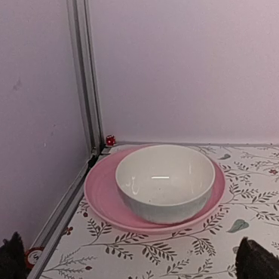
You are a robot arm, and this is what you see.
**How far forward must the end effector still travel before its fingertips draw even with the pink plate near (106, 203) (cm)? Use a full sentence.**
In the gripper's forward direction, the gap from the tips to the pink plate near (106, 203) measures 19.0 centimeters.

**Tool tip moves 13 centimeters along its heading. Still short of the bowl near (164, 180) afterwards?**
Yes.

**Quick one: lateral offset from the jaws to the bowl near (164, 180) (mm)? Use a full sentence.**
Relative to the jaws, the side-to-side position of the bowl near (164, 180) is 44 millimeters to the right.

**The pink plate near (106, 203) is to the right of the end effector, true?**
No.

